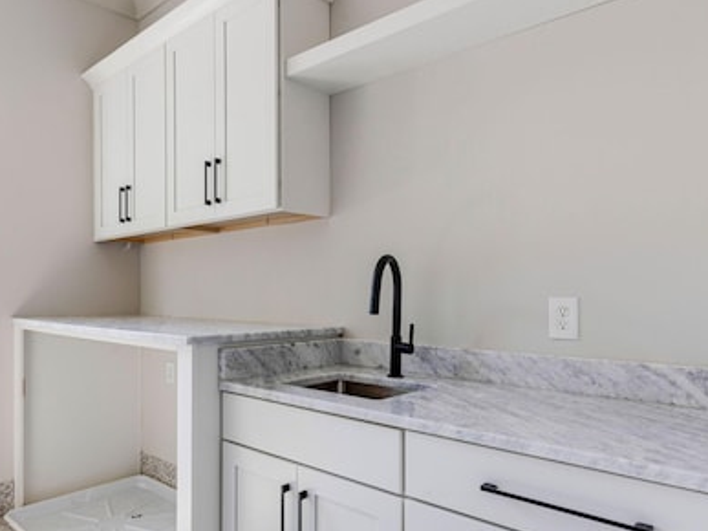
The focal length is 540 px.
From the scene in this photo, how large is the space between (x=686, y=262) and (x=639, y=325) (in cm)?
18

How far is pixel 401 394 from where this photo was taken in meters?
1.63

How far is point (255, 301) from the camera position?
239 cm

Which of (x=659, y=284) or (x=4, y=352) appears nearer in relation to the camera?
(x=659, y=284)

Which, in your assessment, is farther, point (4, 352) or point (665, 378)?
point (4, 352)

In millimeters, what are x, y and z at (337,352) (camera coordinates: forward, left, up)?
(2027, 70, -326)

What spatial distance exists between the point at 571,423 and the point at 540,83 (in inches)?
38.6

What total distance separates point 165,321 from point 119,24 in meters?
1.75

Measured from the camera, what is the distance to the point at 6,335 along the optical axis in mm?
2398

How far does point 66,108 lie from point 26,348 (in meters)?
1.27

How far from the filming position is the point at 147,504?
8.50 feet

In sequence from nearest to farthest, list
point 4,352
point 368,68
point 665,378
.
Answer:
point 665,378, point 368,68, point 4,352

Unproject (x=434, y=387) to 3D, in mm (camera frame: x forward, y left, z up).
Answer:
(1655, -227, -363)

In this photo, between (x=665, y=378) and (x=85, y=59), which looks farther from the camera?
(x=85, y=59)

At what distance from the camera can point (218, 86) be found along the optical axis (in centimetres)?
209

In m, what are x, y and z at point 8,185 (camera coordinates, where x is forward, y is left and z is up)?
(2.43, 1.68, 0.39)

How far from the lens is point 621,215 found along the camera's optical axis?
158 centimetres

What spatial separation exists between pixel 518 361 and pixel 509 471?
2.03 feet

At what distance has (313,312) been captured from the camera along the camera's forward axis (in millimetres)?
2182

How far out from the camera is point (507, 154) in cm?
175

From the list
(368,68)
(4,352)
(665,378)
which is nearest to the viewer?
(665,378)

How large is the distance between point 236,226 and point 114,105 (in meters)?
0.96

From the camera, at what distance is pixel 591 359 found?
159 centimetres
